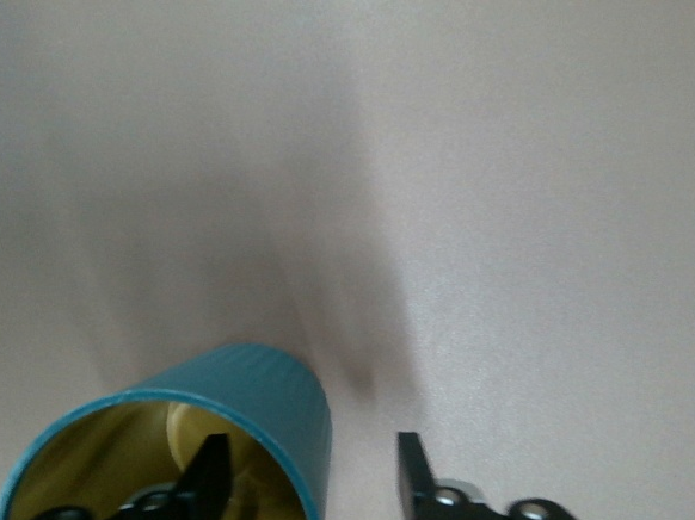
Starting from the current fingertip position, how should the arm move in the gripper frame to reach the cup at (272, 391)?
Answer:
left 1.2 centimeters, up 2.8 centimeters and back 1.1 centimeters
